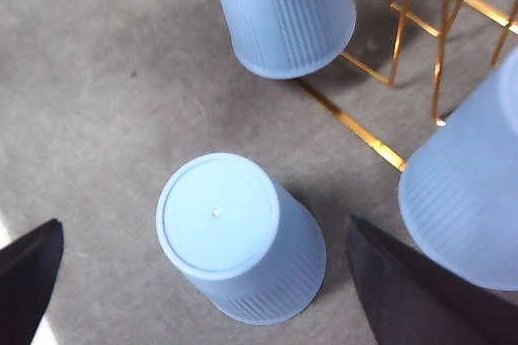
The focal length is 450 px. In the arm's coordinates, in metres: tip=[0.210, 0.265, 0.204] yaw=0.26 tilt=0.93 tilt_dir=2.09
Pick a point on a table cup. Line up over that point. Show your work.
Table cup: pixel (240, 235)
Spot straight below the gripper: (285, 303)
Offset right in the picture ~ -0.007 m
Offset up in the picture ~ 0.019 m
Picture right, in the arm's axes = (cos(yaw), sin(yaw)) = (cos(0.26), sin(0.26)) = (0.966, 0.257)
Picture up, in the arm's axes = (-sin(yaw), cos(yaw)) = (-0.257, 0.966)
Move = offset right * picture right + offset up * picture up = -0.007 * (0.966, 0.257) + 0.019 * (-0.257, 0.966) = (-0.012, 0.017) m
Target = tip + move = (0.210, 0.265) + (-0.012, 0.017) = (0.198, 0.282) m
Length of the move = sqrt((-0.012)**2 + 0.017**2) = 0.021 m
Lined up to begin with (within 0.02 m)? 0.021 >= 0.02, so no
